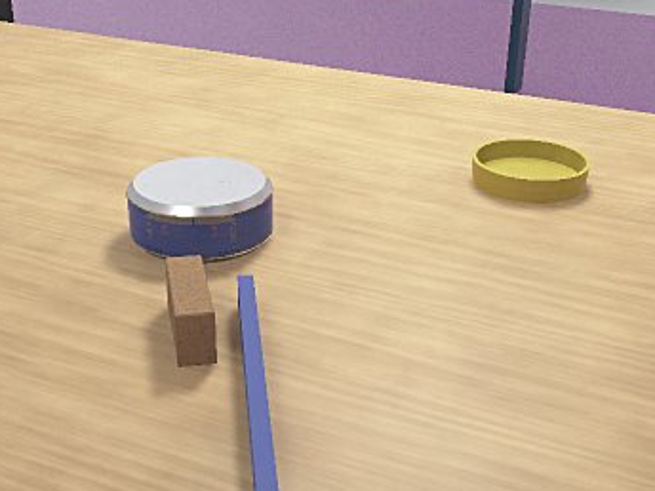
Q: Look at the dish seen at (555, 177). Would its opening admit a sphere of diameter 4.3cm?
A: Yep
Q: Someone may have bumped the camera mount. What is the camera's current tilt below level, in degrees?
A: 26 degrees
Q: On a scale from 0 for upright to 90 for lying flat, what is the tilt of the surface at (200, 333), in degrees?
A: 0 degrees
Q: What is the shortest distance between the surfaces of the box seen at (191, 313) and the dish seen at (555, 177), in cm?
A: 23.0cm
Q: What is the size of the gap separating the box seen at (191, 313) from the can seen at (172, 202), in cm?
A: 4.2cm
